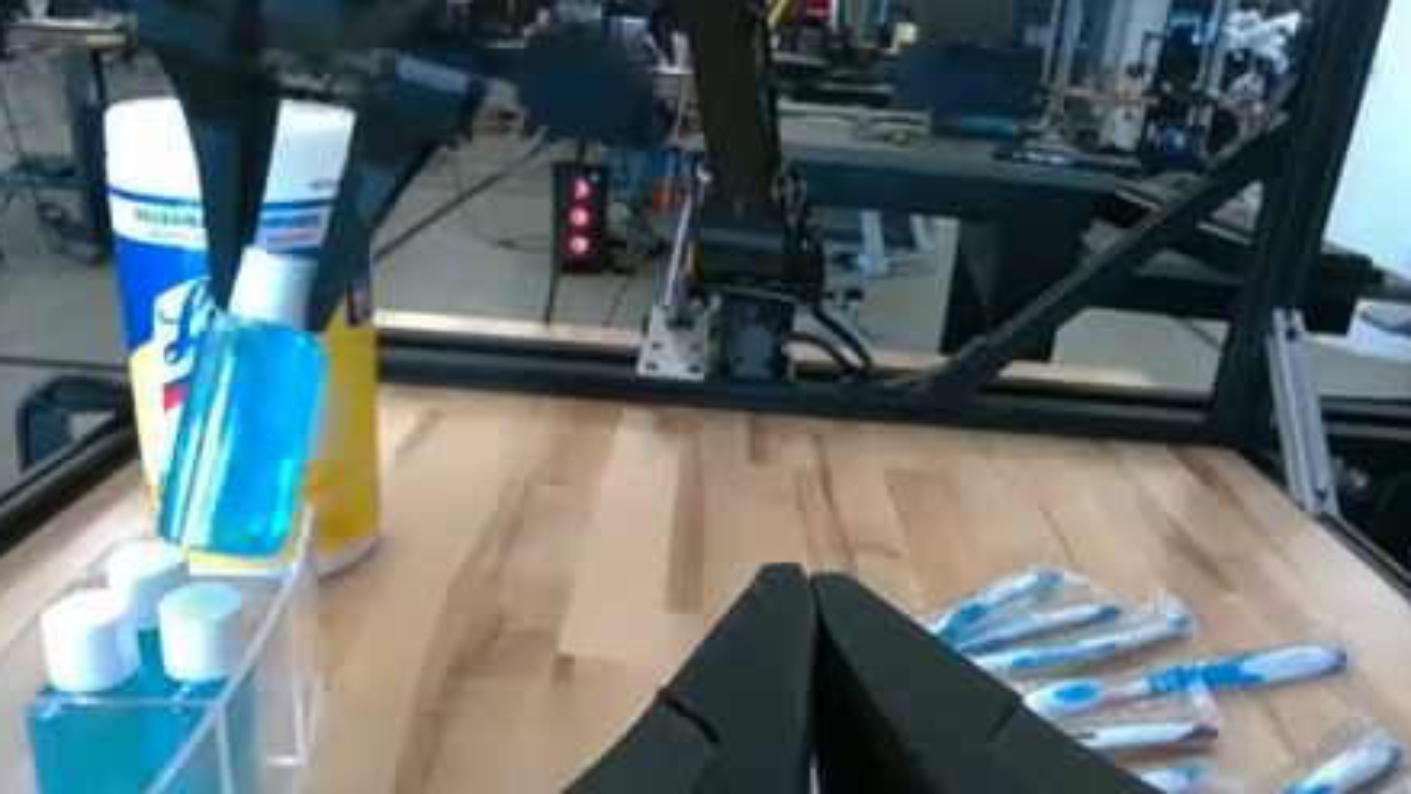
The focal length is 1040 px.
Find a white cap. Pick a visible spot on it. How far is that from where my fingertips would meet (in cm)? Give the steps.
Where the fingertips would meet: at (810, 613), depth ≈ 11.0 cm
White cap: at (85, 631), depth ≈ 29.0 cm
Forward = object depth - fingertip depth = 29.0 - 11.0 = 18.0 cm
Right of the fingertips ≈ -18.6 cm
Down from the fingertips ≈ 3.7 cm
Straight-line distance = sqrt(forward^2 + right^2 + down^2) = sqrt(18.0^2 + (-18.6)^2 + 3.7^2) = 26.1 cm
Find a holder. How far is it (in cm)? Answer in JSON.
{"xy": [258, 737], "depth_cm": 32.7}
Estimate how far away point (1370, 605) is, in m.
0.57
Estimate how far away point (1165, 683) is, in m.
0.48
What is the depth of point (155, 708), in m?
0.30
